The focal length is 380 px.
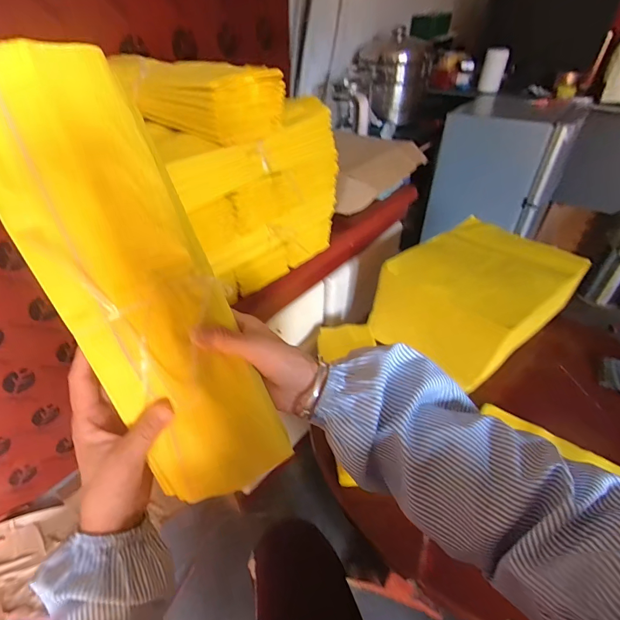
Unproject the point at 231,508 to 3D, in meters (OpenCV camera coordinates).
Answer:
(-0.224, 0.560, 0.994)

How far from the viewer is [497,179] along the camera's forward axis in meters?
1.568

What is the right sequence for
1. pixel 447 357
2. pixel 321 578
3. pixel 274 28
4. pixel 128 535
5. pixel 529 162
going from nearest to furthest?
pixel 128 535 → pixel 321 578 → pixel 447 357 → pixel 274 28 → pixel 529 162

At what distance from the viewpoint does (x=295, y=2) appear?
46.32 inches

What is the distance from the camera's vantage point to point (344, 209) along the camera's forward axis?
0.903 m

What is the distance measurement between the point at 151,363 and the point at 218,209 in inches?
12.39

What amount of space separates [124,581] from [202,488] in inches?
3.78

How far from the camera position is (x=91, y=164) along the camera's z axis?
0.271 meters

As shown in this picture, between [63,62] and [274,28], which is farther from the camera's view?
[274,28]

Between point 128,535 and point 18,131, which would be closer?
point 18,131

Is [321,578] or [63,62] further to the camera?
[321,578]

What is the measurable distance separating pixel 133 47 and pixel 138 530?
0.949m

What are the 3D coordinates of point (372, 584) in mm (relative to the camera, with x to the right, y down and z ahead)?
(152, 687, 892)

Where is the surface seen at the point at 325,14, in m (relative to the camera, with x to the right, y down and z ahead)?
(0.034, -0.859, 1.208)

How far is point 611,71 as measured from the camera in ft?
5.235

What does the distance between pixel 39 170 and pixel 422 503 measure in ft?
1.275

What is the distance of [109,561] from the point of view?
272 millimetres

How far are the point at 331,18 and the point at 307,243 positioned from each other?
2.882 feet

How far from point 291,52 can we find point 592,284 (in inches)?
65.56

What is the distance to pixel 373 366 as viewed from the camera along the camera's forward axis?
0.331 meters

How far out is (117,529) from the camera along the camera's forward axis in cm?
28.6

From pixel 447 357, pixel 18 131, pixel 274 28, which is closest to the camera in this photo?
pixel 18 131

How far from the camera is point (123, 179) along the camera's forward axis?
0.284m
